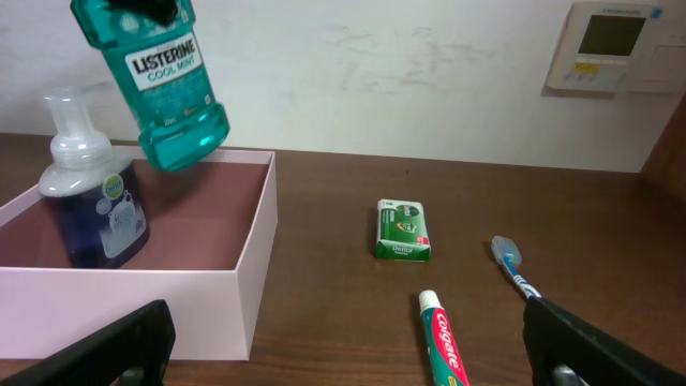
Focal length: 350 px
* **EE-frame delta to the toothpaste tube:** right 8 centimetres; down 15 centimetres; forward 11 centimetres
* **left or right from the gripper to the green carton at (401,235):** right
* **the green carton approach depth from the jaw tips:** 25 centimetres
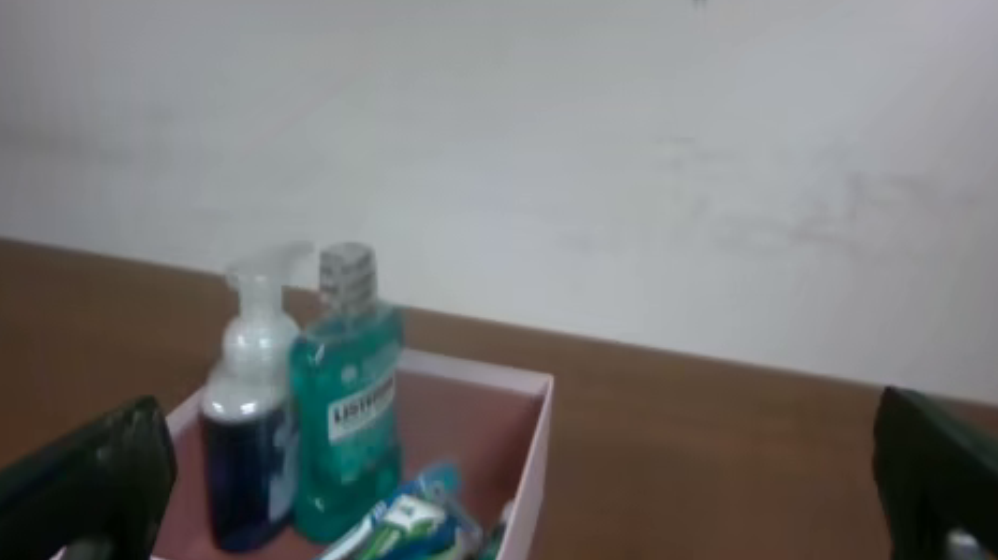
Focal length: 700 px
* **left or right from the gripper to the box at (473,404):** left
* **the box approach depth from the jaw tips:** 28 centimetres
